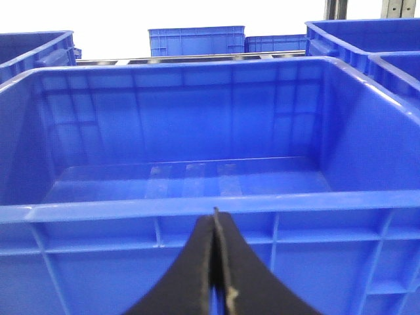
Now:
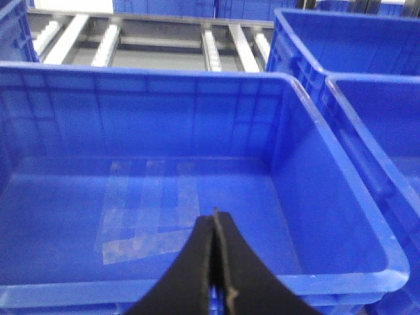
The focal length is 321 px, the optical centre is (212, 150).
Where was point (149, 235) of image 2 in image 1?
hidden
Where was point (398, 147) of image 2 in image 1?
out of view
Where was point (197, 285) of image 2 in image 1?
on the gripper
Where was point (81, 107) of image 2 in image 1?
[121, 108]
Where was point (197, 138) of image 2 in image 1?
[237, 136]
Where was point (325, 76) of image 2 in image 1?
[367, 55]
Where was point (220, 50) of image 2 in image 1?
hidden
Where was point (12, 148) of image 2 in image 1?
[56, 154]
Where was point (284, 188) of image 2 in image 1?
[338, 174]
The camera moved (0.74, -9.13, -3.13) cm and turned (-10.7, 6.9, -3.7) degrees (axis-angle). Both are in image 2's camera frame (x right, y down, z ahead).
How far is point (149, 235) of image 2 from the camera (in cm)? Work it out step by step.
In image 1: hidden, so can't triangulate
Depth by eye ≈ 39.9 cm
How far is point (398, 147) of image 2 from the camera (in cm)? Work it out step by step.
In image 1: out of view, so can't triangulate
Depth by eye ≈ 55.7 cm
